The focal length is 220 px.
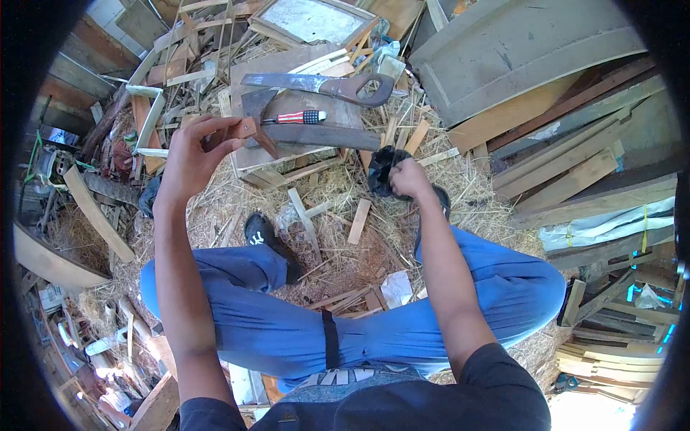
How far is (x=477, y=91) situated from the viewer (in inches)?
21.96

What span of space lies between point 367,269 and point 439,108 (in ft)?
2.156

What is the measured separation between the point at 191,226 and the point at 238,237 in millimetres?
227

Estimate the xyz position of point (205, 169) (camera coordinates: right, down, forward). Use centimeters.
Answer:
(-18.8, -6.6, 23.1)

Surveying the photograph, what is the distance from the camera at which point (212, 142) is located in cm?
26.5

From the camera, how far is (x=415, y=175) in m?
0.450

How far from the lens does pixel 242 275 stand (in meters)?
0.466

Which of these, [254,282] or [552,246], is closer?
[254,282]

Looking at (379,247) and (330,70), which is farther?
(379,247)

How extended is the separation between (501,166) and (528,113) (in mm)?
279

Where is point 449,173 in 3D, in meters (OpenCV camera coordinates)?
(0.350, -0.178, 0.745)

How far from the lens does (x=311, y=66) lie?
0.415 m

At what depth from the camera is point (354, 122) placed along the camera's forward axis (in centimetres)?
44.5

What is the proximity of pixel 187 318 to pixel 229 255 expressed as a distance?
272 millimetres

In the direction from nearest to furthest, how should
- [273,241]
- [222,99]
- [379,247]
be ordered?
1. [222,99]
2. [273,241]
3. [379,247]

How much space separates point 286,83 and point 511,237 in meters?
0.961

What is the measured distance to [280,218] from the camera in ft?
2.332

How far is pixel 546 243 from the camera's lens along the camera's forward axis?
74.8 centimetres

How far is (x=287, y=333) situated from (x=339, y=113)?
450mm

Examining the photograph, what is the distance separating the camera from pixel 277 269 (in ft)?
1.903

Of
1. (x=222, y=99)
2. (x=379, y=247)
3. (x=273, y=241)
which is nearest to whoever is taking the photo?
(x=222, y=99)

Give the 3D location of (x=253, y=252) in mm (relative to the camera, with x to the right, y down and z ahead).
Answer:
(-252, 77, 517)
